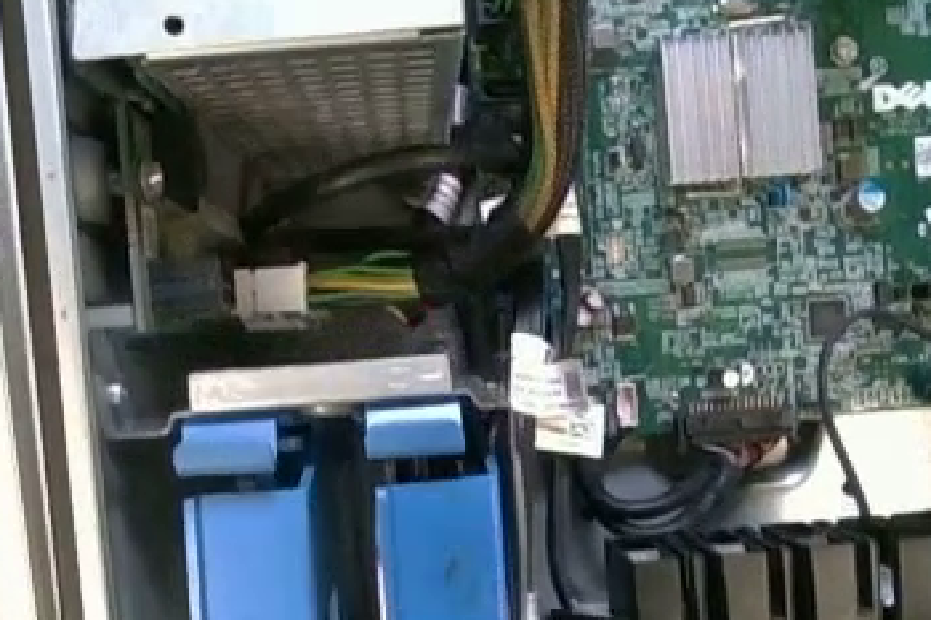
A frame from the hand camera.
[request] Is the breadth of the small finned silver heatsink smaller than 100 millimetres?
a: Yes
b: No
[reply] a: Yes
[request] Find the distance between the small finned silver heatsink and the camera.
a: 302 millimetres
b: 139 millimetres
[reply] a: 302 millimetres
